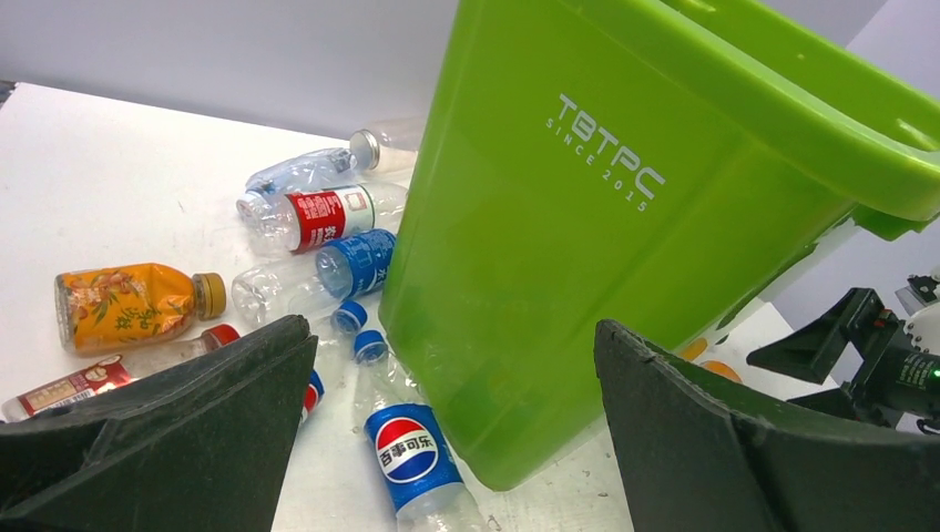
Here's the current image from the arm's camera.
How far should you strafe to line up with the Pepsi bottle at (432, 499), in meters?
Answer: left: 0.021
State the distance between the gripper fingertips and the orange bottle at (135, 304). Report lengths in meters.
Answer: 0.345
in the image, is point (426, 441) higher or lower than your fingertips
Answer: lower
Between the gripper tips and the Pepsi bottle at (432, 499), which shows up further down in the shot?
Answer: the Pepsi bottle at (432, 499)
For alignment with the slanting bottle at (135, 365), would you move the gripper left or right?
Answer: left
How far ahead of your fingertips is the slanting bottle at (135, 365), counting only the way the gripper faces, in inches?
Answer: 3.3
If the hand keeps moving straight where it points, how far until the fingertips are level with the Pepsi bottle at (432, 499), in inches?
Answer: 0.5
